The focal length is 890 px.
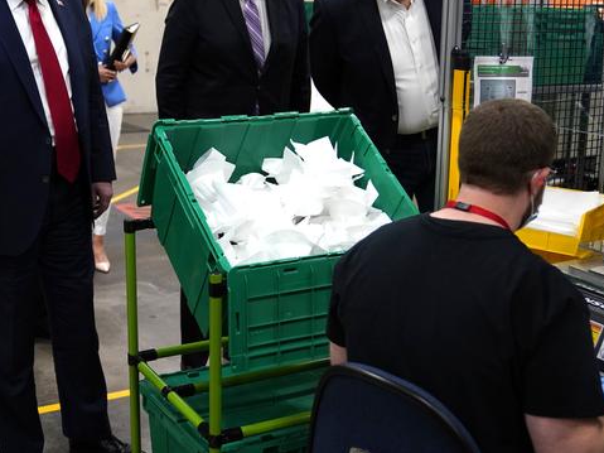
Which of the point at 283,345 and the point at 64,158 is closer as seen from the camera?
the point at 283,345

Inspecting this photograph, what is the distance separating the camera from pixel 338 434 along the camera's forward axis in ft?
4.95

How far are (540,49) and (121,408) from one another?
1.91m

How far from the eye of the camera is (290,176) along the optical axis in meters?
2.29

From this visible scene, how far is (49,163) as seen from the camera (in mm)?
2451

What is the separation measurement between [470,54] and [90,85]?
114cm

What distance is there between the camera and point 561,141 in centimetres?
264

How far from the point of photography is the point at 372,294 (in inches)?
59.3

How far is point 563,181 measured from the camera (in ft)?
8.87

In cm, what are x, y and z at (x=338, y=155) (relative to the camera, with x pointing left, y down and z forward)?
(-10, -20, 248)

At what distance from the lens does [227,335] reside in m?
2.15

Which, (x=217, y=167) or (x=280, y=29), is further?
(x=280, y=29)

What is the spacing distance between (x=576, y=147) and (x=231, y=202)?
1.16 meters

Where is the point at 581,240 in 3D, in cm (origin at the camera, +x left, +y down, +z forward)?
(-69, 3, 220)

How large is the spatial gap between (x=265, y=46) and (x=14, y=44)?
1.02m

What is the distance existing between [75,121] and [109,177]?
267 millimetres

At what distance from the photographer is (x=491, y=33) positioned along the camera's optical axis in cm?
264

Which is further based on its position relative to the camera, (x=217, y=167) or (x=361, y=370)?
(x=217, y=167)

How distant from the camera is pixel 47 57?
7.92ft

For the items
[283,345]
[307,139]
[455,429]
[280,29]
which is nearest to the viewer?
[455,429]

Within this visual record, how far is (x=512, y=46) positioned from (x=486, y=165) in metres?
1.34

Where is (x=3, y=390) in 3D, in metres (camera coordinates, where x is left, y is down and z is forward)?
(0.87, 0.48, 2.59)

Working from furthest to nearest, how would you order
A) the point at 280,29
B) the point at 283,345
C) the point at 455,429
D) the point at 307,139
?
the point at 280,29 → the point at 307,139 → the point at 283,345 → the point at 455,429
